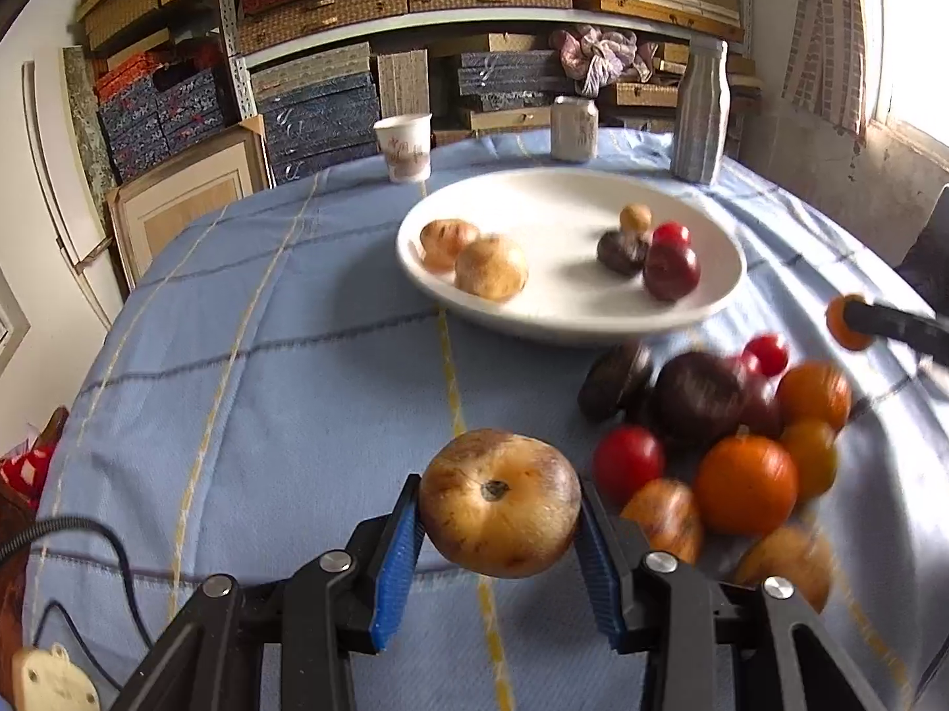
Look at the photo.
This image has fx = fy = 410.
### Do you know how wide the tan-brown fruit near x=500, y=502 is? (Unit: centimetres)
Close to 4.2 centimetres.

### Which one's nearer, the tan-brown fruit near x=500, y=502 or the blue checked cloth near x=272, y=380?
It looks like the tan-brown fruit is nearer.

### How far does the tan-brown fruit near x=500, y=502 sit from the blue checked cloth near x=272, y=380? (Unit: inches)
Best guess: 7.7 inches.

